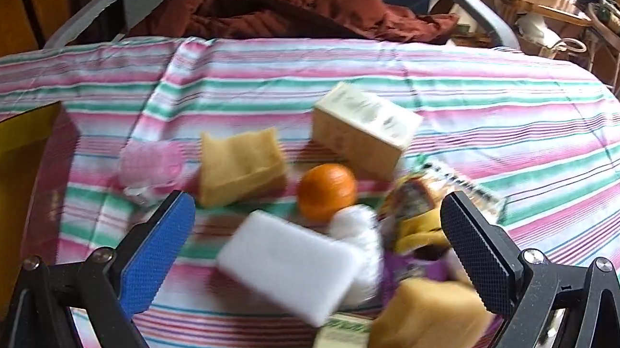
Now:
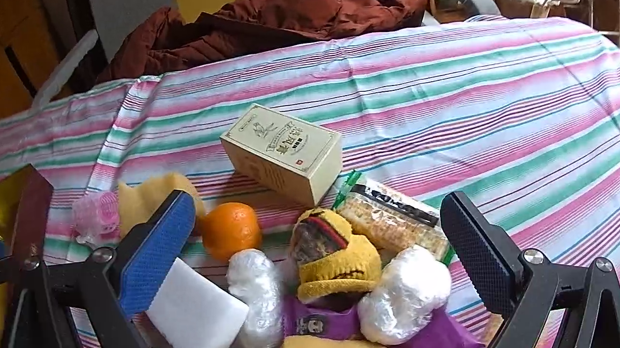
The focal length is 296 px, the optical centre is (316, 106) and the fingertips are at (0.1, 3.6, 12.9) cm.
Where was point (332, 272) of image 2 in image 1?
[428, 226]
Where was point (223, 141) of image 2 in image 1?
[315, 110]
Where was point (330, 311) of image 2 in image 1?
[425, 261]
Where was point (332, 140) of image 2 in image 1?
[415, 123]
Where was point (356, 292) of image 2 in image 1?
[443, 246]
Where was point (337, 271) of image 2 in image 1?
[432, 226]
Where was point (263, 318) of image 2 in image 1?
[371, 269]
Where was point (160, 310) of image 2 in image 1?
[257, 266]
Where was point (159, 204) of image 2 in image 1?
[256, 158]
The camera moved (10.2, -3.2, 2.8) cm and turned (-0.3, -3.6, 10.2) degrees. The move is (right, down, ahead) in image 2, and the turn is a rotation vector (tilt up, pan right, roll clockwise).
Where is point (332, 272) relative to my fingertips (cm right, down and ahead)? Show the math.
In image 1: (428, 226)
Lens distortion: too large to triangulate
Depth ≈ 16.5 cm
Right of the camera ≈ 1.0 cm
Down from the camera ≈ 10.5 cm
Offset = (right, down, depth) - fingertips = (1.0, 10.5, 16.5) - (0.1, 3.6, 12.9) = (0.9, 6.9, 3.6) cm
Is that point where the fingertips would close? no
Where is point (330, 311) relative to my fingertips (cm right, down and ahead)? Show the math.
In image 1: (425, 261)
Lens distortion: too large to triangulate
Depth ≈ 15.2 cm
Right of the camera ≈ 0.9 cm
Down from the camera ≈ 12.8 cm
Offset = (right, down, depth) - fingertips = (0.9, 12.8, 15.2) - (0.1, 3.6, 12.9) = (0.8, 9.2, 2.3) cm
Is that point where the fingertips would close? no
